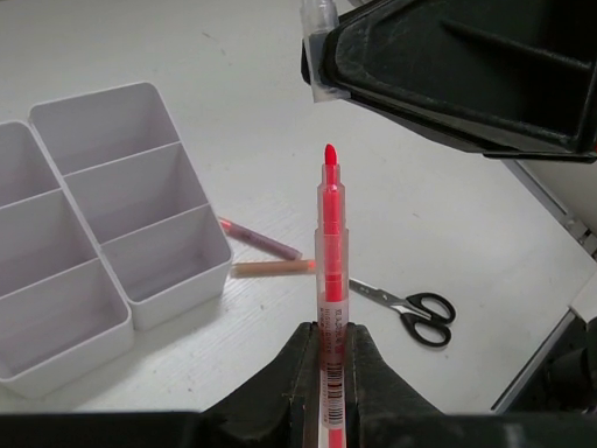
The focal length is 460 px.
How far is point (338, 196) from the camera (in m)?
0.13
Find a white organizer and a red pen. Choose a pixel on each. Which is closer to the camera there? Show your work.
White organizer: pixel (88, 180), depth: about 34.1 cm
Red pen: pixel (331, 236), depth: about 13.0 cm
Depths: 13.0 < 34.1
Answer: red pen
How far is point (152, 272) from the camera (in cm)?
42.0
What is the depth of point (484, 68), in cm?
13.3
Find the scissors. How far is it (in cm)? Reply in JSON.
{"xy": [414, 314], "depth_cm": 51.1}
